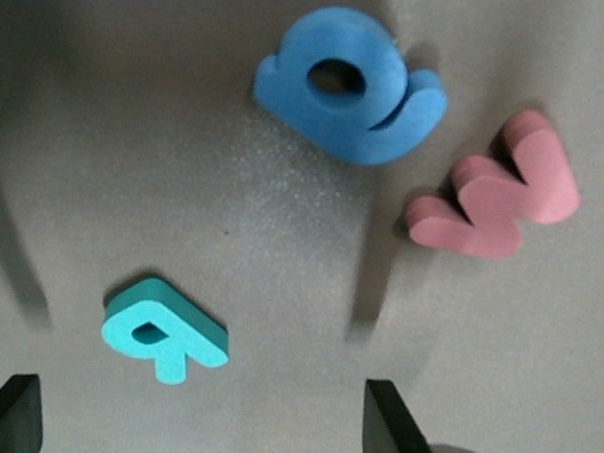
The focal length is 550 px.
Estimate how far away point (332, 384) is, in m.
0.173
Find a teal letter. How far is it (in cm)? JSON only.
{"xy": [164, 332], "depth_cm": 15.1}
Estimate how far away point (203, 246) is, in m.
0.137
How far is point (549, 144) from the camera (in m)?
0.104
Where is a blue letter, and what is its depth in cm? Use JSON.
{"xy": [347, 103], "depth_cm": 10.3}
